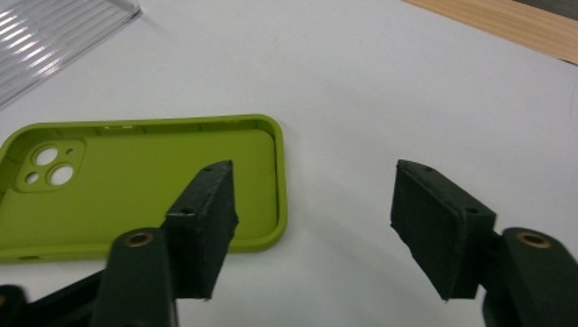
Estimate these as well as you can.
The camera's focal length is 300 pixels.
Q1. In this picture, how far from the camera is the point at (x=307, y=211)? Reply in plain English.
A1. Approximately 15.7 cm.

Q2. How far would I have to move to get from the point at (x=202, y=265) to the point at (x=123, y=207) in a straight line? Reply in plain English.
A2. About 11.0 cm.

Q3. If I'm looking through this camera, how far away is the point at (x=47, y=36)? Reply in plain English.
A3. It's about 22.2 cm away.

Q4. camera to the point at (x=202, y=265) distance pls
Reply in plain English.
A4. That's 7.0 cm.

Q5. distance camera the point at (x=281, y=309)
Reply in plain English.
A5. It's 13.4 cm away.

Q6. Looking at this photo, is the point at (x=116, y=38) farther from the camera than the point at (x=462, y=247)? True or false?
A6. True.

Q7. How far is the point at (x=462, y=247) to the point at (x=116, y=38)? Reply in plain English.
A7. Somewhere around 25.8 cm.

